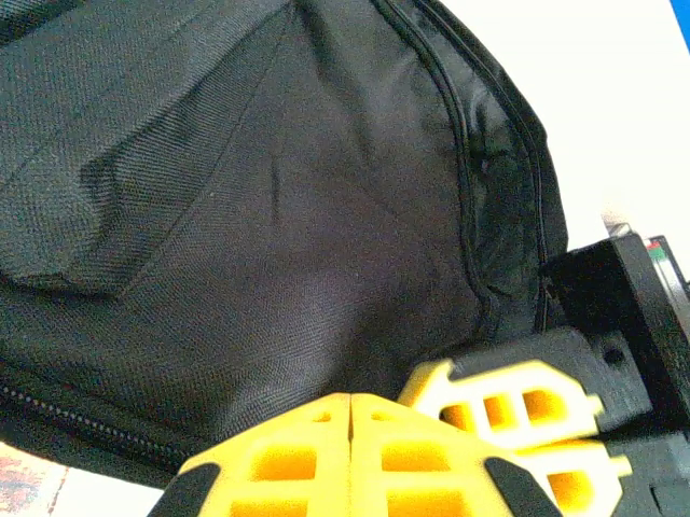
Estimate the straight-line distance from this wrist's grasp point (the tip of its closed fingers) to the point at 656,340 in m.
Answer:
0.087

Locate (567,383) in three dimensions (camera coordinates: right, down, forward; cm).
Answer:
(6.2, 3.6, 11.7)

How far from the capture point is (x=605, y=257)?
0.126m

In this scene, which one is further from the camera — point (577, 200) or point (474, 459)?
point (577, 200)

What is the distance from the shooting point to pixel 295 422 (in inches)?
3.02

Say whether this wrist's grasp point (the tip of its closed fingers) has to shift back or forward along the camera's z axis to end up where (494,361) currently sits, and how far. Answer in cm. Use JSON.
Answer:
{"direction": "forward", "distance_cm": 2.8}

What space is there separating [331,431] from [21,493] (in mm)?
221

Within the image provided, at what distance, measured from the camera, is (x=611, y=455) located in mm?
112

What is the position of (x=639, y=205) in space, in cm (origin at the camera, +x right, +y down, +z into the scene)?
(39.7, -6.9, 56.7)

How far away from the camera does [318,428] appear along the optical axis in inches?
2.95

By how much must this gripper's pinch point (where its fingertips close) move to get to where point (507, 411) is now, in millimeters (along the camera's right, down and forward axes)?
(44, 10, 27)

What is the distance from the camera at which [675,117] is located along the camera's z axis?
0.493 m

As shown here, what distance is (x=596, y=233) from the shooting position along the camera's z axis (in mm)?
541

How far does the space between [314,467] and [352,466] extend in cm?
1.3

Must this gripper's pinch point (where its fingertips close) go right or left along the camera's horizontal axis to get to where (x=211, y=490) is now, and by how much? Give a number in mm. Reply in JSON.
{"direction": "left", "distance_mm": 20}

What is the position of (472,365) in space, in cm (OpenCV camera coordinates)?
(3.7, 3.2, 12.2)

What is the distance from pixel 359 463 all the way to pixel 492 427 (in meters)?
0.073

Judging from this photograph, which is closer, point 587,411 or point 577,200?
point 587,411

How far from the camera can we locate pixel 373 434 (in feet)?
0.237

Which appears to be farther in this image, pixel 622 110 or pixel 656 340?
pixel 622 110

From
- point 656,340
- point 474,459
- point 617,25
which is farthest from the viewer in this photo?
point 617,25

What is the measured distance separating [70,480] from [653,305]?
0.909 ft

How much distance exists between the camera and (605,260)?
12.6 centimetres

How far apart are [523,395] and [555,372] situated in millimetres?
14

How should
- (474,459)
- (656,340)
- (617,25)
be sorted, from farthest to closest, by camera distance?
(617,25), (656,340), (474,459)

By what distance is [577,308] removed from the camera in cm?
14.3

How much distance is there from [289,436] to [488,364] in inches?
2.78
